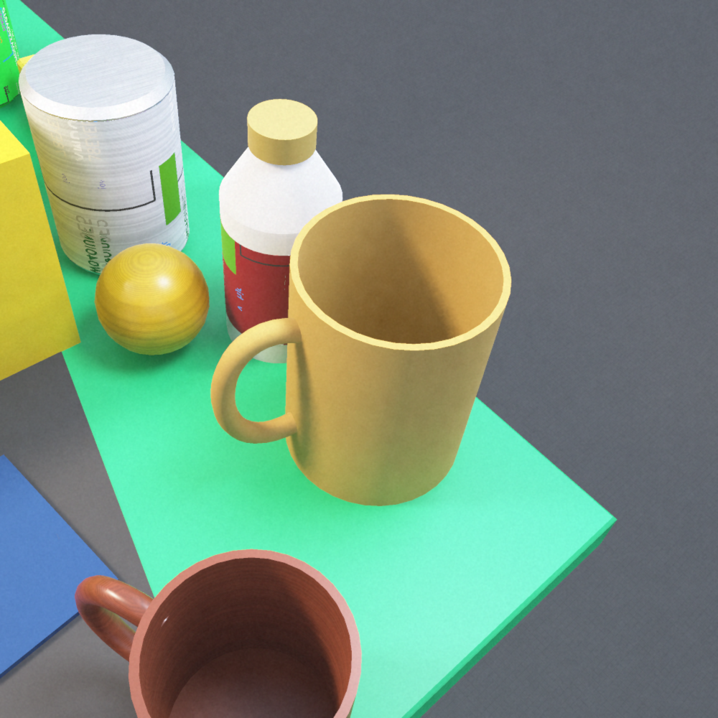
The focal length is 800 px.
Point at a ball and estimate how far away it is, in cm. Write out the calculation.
Location: (151, 299)
Endpoints: (95, 299), (208, 299)
Size in the image = 208 - 95 = 113 px
True size ≈ 5.4 cm
Distance from the camera = focal length × true size / size in the image = 800 × 5.4 / 113 = 38.2 cm
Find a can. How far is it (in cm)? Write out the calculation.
Location: (107, 145)
Endpoints: (40, 167), (179, 131)
Size in the image = √((179 - 40)² + (167 - 131)²) = 144 px
True size ≈ 7.2 cm
Distance from the camera = focal length × true size / size in the image = 800 × 7.2 / 144 = 40.0 cm
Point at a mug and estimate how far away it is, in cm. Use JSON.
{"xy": [232, 639], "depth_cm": 31.5}
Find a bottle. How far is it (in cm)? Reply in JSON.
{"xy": [270, 214], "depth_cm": 35.5}
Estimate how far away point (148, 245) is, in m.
0.399
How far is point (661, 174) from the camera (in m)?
1.755
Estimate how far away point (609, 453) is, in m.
1.264
